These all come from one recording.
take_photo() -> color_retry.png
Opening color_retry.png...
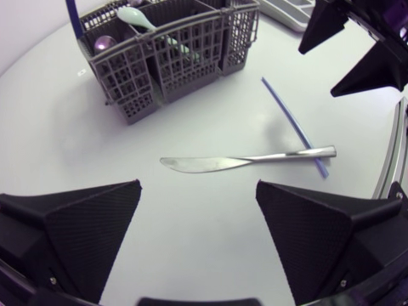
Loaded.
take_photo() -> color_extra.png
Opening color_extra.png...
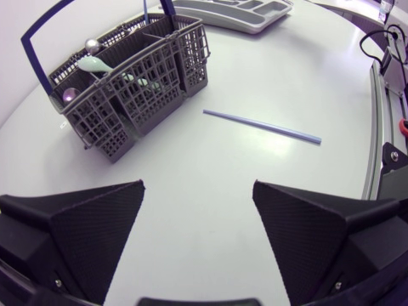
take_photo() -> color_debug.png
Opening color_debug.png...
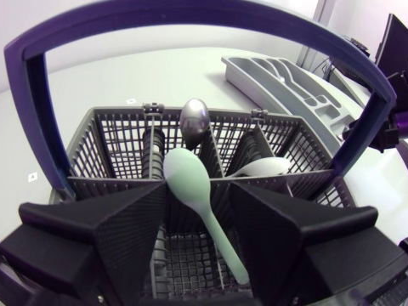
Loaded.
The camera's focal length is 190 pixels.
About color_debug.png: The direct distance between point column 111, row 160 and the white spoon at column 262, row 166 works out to 16.1 cm.
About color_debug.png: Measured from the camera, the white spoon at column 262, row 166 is 15.3 cm away.
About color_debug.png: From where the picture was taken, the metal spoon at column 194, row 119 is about 16.2 cm away.
